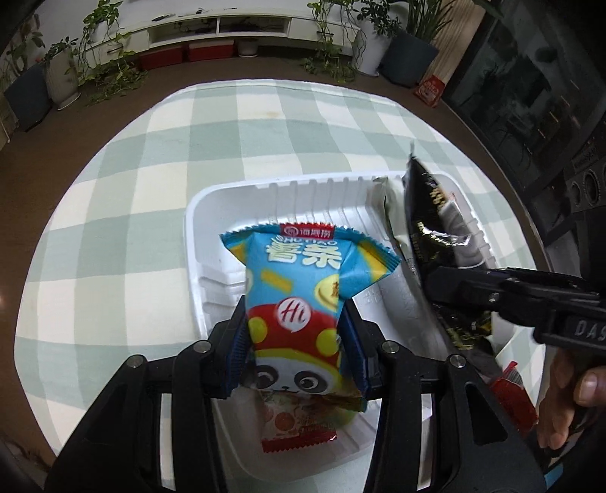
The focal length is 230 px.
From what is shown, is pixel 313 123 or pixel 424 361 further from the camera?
pixel 313 123

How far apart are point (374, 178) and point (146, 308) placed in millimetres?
208

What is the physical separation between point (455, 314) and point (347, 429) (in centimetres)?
10.4

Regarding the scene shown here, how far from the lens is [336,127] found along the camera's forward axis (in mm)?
262

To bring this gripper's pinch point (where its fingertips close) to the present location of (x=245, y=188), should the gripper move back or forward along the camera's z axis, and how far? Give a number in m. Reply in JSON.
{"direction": "forward", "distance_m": 0.031}

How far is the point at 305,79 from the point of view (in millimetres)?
1332

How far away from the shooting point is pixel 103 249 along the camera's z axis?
144 millimetres

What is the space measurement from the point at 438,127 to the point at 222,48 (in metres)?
1.829

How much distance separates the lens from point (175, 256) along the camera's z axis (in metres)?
0.157

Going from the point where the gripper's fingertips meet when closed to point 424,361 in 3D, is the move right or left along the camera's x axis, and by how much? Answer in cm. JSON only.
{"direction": "right", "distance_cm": 4.8}

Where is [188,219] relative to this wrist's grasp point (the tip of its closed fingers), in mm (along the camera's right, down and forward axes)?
(-68, -51, 8)

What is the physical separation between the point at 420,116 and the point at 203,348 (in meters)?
2.055

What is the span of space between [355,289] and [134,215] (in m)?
0.179

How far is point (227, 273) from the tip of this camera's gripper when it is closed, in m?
0.054

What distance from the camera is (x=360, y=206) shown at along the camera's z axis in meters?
0.209

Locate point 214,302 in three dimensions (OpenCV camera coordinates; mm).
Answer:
(-47, 33, 128)

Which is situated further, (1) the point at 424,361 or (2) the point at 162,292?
(2) the point at 162,292

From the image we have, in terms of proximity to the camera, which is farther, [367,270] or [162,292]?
[162,292]

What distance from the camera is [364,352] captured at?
0.075m

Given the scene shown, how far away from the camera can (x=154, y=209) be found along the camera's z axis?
16.9 centimetres

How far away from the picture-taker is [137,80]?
1051 mm

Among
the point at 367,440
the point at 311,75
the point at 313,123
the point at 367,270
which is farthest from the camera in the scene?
the point at 311,75

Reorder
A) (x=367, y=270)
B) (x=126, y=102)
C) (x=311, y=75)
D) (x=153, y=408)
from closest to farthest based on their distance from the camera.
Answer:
(x=153, y=408), (x=367, y=270), (x=126, y=102), (x=311, y=75)

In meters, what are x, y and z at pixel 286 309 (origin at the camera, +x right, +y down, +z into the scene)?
(-0.003, 0.024, 0.085)

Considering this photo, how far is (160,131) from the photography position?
0.673 ft

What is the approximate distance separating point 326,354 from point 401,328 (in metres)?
0.110

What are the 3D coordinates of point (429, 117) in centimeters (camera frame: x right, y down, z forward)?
(114.3, -107.9, 155.2)
